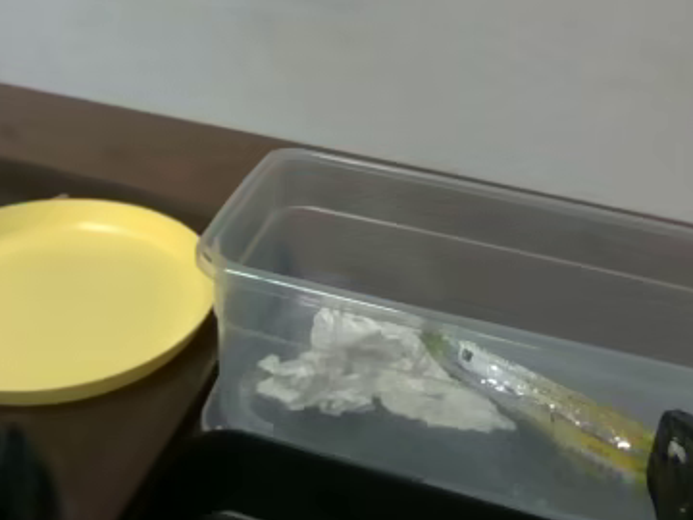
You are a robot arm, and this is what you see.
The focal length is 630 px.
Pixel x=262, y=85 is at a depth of 23.8 inches.
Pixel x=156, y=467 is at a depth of 9.7 inches.
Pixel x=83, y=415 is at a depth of 11.7 inches.
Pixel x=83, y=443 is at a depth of 11.2 inches.
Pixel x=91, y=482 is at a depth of 10.6 inches.
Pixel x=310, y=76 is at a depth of 23.3 inches.
